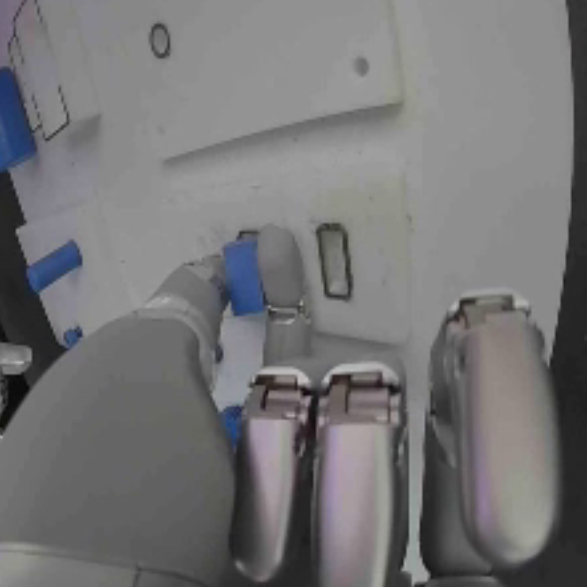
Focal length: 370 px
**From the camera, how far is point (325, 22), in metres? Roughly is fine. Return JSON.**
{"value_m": 0.10}

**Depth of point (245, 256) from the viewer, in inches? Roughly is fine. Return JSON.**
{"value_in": 5}

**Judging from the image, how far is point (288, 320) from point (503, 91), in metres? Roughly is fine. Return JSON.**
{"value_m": 0.09}

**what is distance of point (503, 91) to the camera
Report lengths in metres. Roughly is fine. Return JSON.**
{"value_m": 0.09}

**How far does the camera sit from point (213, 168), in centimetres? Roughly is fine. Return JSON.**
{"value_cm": 15}

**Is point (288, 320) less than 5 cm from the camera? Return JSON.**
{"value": false}

